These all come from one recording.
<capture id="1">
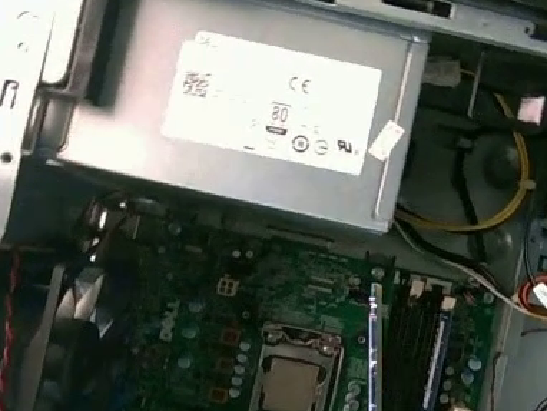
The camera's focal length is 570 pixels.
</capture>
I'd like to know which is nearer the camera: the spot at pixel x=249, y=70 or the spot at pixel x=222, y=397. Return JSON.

{"result": "spot at pixel x=249, y=70"}

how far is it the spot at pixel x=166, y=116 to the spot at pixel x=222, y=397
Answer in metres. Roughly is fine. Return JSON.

{"result_m": 0.19}

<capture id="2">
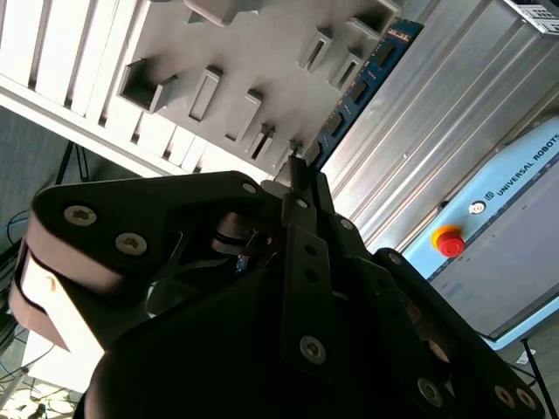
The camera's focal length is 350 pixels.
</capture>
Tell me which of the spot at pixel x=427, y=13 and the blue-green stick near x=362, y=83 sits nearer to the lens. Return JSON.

{"result": "blue-green stick near x=362, y=83"}

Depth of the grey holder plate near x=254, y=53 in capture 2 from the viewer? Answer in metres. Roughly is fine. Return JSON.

{"result_m": 0.34}

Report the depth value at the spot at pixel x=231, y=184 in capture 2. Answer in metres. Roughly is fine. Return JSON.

{"result_m": 0.12}

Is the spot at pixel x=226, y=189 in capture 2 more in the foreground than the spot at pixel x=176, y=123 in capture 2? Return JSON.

{"result": true}

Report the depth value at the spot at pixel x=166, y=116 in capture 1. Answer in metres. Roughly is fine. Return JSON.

{"result_m": 0.23}

